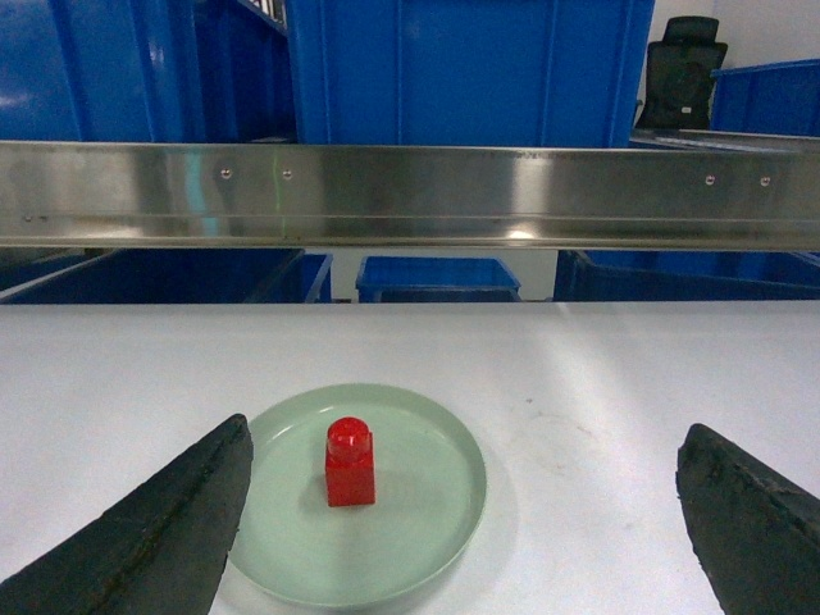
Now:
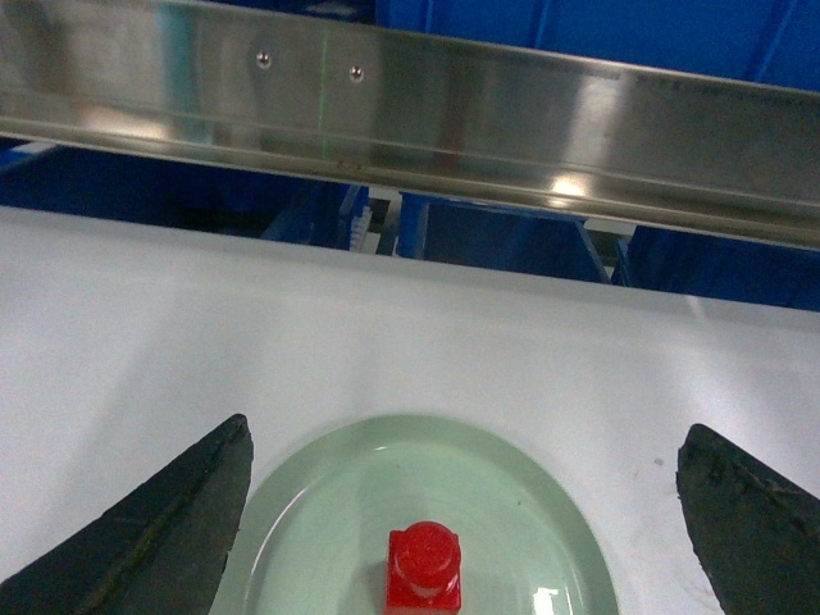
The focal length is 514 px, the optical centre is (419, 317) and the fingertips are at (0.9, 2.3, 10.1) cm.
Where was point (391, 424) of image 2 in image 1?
[333, 393]
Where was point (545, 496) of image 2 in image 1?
[441, 422]
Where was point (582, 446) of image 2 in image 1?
[474, 396]
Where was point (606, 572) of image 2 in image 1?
[482, 459]
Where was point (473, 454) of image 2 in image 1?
[391, 405]
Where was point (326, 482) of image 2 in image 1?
[286, 434]
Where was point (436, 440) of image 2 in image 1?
[365, 400]
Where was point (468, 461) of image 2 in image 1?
[388, 411]
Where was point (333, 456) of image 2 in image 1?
[291, 416]
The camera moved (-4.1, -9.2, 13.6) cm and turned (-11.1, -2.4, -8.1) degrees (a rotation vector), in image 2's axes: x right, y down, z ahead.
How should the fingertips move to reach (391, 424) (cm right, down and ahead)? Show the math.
Same point in image 1: (333, 393)
Lens distortion: small
Corrected for the turn = (333, 393) rotated by (11.1, 2.4, 8.1) degrees = (353, 282)
Parallax in y = 282 − 424 = -142 px
Pixels from centre = 282 − 317 = -35 px
Depth = (focal length × move down − pixels from centre × move ahead) / parallax = (514 × (-9.2) − (-35) × 13.6) / (-142) = (-4728.8 − (-476)) / (-142) = -4252.8 / (-142) = 29.9 cm
Right of the camera = (x − centre x) × depth / focal length = (391 − 419) × 29.9 / 514 = -1.6 cm
Down from the camera = (y − centre y) × depth / focal length = (424 − 317) × 29.9 / 514 = 6.2 cm
From the fingertips = (right, down, depth) − fingertips = (-1.6, 6.2, 29.9) − (0.9, 2.3, 10.1) = (-2.5, 3.9, 19.8) cm
Between the fingers? no
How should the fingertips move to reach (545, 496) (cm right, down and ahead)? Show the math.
Same point in image 1: (441, 422)
Lens distortion: small
Corrected for the turn = (441, 422) rotated by (11.1, 2.4, 8.1) degrees = (454, 325)
Parallax in y = 325 − 496 = -171 px
Pixels from centre = 325 − 317 = 8 px
Depth = (focal length × move down − pixels from centre × move ahead) / parallax = (514 × (-9.2) − 8 × 13.6) / (-171) = (-4728.8 − 108.8) / (-171) = -4837.6 / (-171) = 28.3 cm
Right of the camera ≈ 7.0 cm
Down from the camera ≈ 10.0 cm
From the fingertips = (right, down, depth) − fingertips = (7.0, 10.0, 28.3) − (0.9, 2.3, 10.1) = (6.1, 7.7, 18.2) cm
Between the fingers? no
